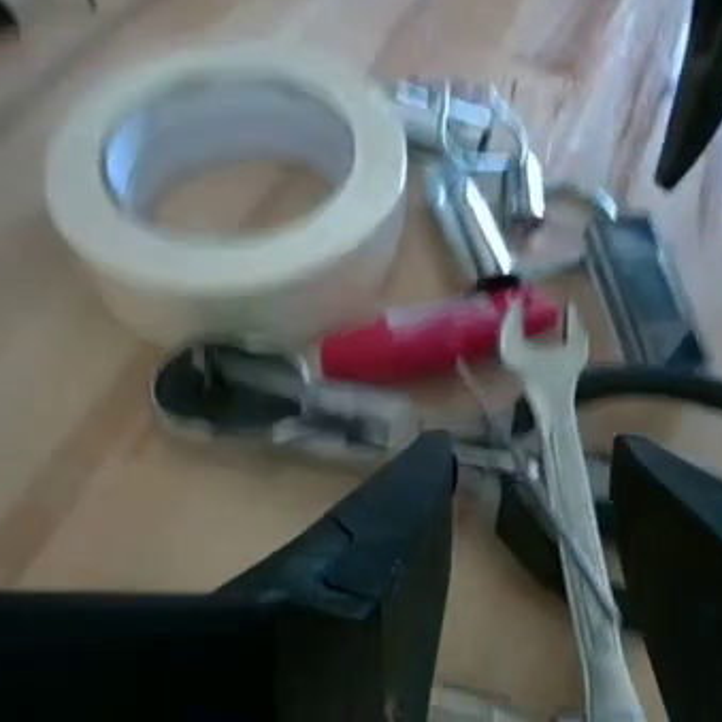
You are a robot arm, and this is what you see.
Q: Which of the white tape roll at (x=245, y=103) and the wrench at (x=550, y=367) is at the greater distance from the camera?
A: The white tape roll.
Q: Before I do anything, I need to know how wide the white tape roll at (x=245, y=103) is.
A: 11.4 cm.
